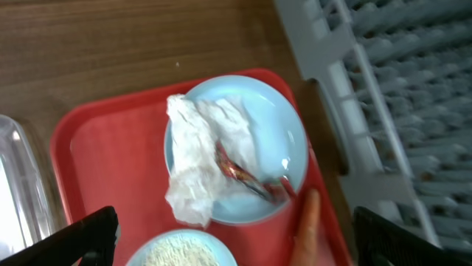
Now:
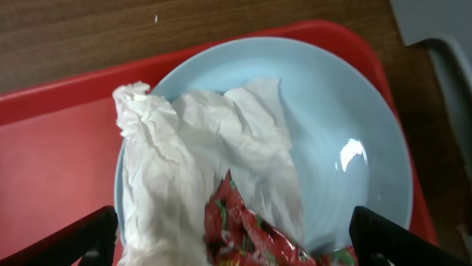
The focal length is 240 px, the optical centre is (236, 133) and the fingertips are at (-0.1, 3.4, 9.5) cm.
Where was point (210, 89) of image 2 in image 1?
[208, 99]
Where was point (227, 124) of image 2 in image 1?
[218, 114]
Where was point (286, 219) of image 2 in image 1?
[247, 162]
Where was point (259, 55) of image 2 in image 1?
[232, 84]
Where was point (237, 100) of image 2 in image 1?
[222, 104]
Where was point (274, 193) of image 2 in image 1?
[241, 150]
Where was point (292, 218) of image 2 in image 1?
[250, 162]
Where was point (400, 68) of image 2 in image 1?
[300, 93]
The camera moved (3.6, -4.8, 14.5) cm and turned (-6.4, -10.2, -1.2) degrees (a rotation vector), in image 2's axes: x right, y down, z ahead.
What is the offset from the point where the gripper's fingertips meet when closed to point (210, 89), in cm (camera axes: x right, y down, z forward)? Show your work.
Same point in image 1: (208, 99)
Lens distortion: small
Corrected for the turn = (208, 99) rotated by (6.4, 10.2, 1.2) degrees = (252, 71)
Shift in x = 252 - 210 = 42 px
Pixels from centre = 252 - 236 = 16 px
Depth = (focal length * move right - pixels from centre * move ahead) / shift = (240 * 3.6 - 16 * 14.5) / 42 = (864 - 232) / 42 = 632 / 42 = 15.0 cm
Right of the camera = (x - centre x) * depth / focal length = (210 - 236) * 15.0 / 240 = -1.6 cm
Down from the camera = (y - centre y) * depth / focal length = (89 - 133) * 15.0 / 240 = -2.8 cm
From the fingertips = (right, down, depth) - fingertips = (-1.6, -2.8, 15.0) - (-0.1, 3.4, 9.5) = (-1.5, -6.2, 5.5) cm
Would the fingertips close on that exact spot? no
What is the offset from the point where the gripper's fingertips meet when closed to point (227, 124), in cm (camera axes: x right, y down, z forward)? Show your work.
Same point in image 1: (218, 114)
Lens distortion: small
Corrected for the turn = (218, 114) rotated by (6.4, 10.2, 1.2) degrees = (262, 87)
Shift in y = 87 - 124 = -37 px
Pixels from centre = 87 - 133 = -46 px
Depth = (focal length * move down - pixels from centre * move ahead) / shift = (240 * (-4.8) - (-46) * 14.5) / (-37) = (-1152 - (-667)) / (-37) = -485 / (-37) = 13.1 cm
Right of the camera = (x - centre x) * depth / focal length = (227 - 236) * 13.1 / 240 = -0.5 cm
Down from the camera = (y - centre y) * depth / focal length = (124 - 133) * 13.1 / 240 = -0.5 cm
From the fingertips = (right, down, depth) - fingertips = (-0.5, -0.5, 13.1) - (-0.1, 3.4, 9.5) = (-0.4, -3.9, 3.6) cm
Would the fingertips close on that exact spot? no
